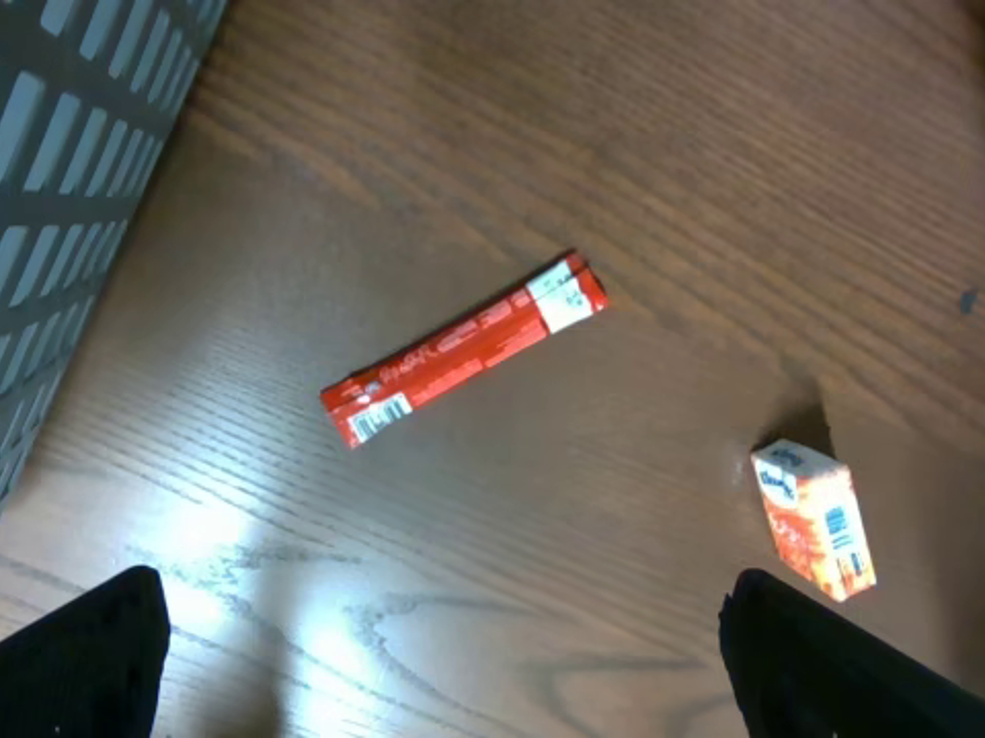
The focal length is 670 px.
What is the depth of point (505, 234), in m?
0.351
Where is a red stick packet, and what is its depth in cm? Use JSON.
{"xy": [555, 298], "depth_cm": 35.2}
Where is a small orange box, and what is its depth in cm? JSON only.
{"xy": [807, 484], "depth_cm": 34.0}
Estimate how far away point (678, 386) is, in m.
0.377
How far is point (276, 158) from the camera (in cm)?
33.2
